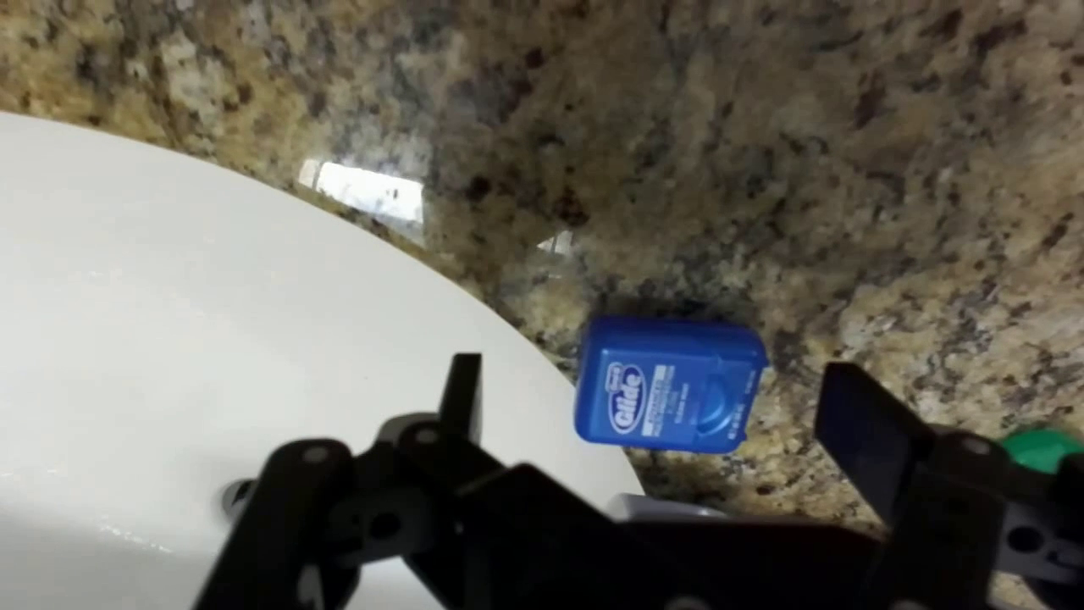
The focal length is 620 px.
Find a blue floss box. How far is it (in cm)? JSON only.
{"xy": [673, 385], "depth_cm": 17.7}
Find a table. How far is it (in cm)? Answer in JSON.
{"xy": [847, 152], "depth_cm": 16.2}
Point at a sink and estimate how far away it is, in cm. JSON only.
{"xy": [212, 296], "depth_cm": 18.9}
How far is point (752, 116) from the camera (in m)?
0.16
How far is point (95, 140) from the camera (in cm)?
16.2
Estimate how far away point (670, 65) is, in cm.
15.2
